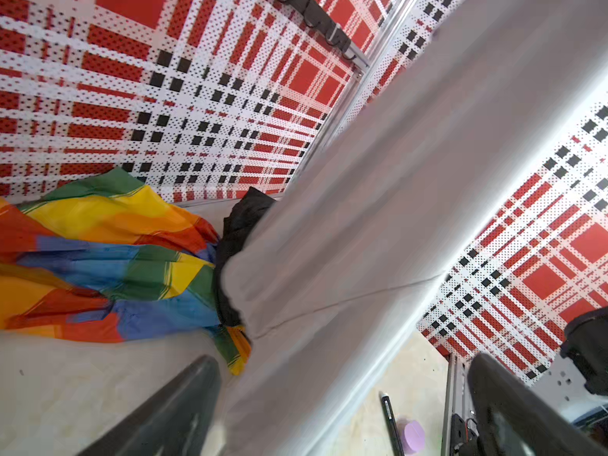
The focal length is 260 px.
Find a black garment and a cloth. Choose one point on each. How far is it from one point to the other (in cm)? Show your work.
Black garment: pixel (246, 213), depth ≈ 50.6 cm
Cloth: pixel (89, 264), depth ≈ 35.8 cm
Difference across the image ≈ 17.8 cm
Depth difference = 50.6 - 35.8 = 14.8 cm
Straight-line distance = √(difference across the image² + depth difference²) = √(17.8² + 14.8²) = 23.1 cm
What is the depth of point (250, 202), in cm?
52.6
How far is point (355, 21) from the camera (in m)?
0.614
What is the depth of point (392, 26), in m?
0.711
